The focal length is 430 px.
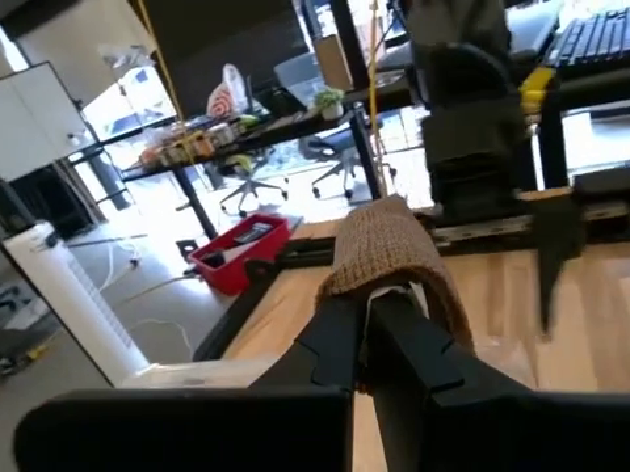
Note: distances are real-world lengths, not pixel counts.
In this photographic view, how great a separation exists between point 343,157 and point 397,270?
3346 mm

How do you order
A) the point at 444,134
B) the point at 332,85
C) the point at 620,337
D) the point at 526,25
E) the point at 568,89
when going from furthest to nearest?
the point at 332,85 > the point at 526,25 > the point at 568,89 > the point at 620,337 > the point at 444,134

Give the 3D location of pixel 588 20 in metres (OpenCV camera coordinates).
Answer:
(0.702, -0.554, 1.084)

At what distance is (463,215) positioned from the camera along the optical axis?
0.974 feet

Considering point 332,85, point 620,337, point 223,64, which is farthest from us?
point 223,64

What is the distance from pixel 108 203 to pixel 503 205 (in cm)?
494.3

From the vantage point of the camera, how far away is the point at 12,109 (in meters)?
3.60

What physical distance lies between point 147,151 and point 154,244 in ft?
5.01

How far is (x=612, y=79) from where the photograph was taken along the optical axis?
2.530 feet

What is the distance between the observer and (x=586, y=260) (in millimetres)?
571

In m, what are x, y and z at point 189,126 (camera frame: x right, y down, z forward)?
(-0.801, -0.699, 2.708)

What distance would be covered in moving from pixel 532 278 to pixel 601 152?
89.05 inches

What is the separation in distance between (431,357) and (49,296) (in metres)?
1.76

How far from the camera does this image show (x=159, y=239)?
4.00 metres

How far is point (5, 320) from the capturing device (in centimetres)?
321.7

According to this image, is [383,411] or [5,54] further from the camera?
[5,54]

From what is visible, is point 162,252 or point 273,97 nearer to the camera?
point 273,97

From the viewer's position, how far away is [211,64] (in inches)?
133.26

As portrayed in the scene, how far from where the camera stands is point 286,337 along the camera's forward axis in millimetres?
664

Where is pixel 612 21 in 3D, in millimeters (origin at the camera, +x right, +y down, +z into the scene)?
(703, -507, 999)

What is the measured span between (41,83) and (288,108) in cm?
269.2

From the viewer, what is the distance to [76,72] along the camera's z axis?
379.4 cm
